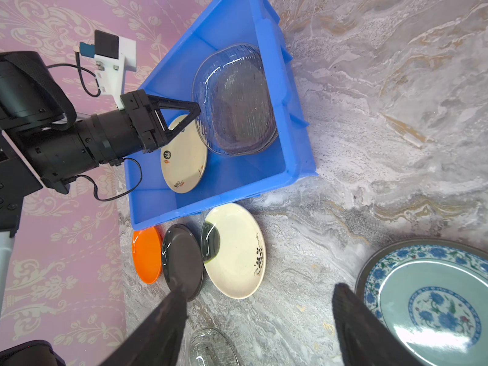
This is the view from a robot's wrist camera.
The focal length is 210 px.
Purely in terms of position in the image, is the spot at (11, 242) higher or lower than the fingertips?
Higher
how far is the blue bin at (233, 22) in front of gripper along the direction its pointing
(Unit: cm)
29.1 cm
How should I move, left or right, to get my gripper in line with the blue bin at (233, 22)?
Left
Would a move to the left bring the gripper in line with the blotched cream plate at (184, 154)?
Yep
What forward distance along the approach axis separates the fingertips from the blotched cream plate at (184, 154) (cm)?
35.5 cm
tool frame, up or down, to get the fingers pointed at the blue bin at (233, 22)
Up
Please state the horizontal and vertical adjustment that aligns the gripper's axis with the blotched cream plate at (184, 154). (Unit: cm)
15.9 cm to the left; 6.5 cm down
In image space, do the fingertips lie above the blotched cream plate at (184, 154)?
Nope
